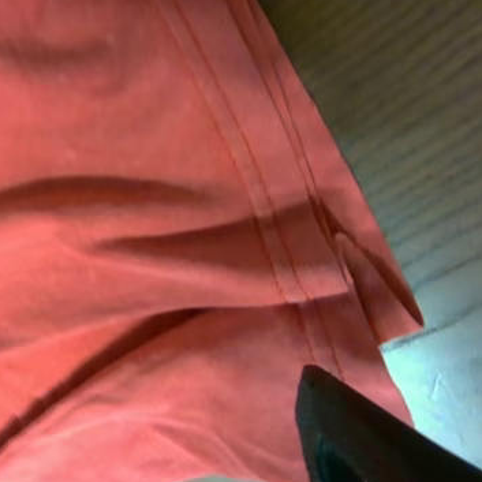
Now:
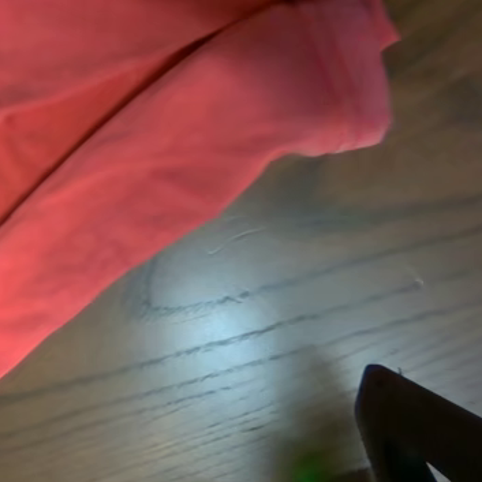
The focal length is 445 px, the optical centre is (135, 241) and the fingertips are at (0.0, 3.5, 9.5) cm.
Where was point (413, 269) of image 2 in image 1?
out of view
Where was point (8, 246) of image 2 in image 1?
[6, 472]
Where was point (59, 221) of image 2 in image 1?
[55, 456]
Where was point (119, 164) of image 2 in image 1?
[115, 418]
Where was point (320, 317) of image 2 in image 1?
out of view
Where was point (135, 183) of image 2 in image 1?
[135, 431]
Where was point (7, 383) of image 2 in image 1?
out of view
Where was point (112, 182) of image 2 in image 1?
[109, 429]
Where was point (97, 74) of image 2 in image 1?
[80, 325]
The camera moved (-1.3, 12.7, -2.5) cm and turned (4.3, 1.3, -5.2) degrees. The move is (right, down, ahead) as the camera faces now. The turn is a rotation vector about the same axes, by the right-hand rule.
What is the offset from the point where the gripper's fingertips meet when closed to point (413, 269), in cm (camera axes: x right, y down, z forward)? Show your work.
Match in image 1: out of view, so can't triangulate
Estimated depth: about 20.1 cm
Right of the camera = (x - centre x) * depth / focal length = (413 - 135) * 20.1 / 445 = 12.6 cm
Down from the camera = (y - centre y) * depth / focal length = (269 - 241) * 20.1 / 445 = 1.3 cm
From the fingertips = (right, down, depth) - fingertips = (12.6, 1.3, 20.1) - (0.0, 3.5, 9.5) = (12.6, -2.2, 10.6) cm
Between the fingers? no
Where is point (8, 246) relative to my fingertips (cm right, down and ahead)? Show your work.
Match in image 1: (6, 472)
Lens distortion: small
Corrected for the turn = (6, 472) rotated by (-4.3, -1.3, 5.2) degrees = (-34, 504)
Shift in y = 504 - 246 = 258 px
Pixels from centre = 504 - 241 = 263 px
Depth = (focal length * move down - pixels from centre * move ahead) / shift = (445 * 12.7 - 263 * (-2.5)) / 258 = (5651.5 - (-657.5)) / 258 = 6309 / 258 = 24.5 cm
Right of the camera = (x - centre x) * depth / focal length = (8 - 135) * 24.5 / 445 = -7.0 cm
Down from the camera = (y - centre y) * depth / focal length = (246 - 241) * 24.5 / 445 = 0.3 cm
From the fingertips = (right, down, depth) - fingertips = (-7.0, 0.3, 24.5) - (0.0, 3.5, 9.5) = (-7.0, -3.2, 15.0) cm
Between the fingers? no
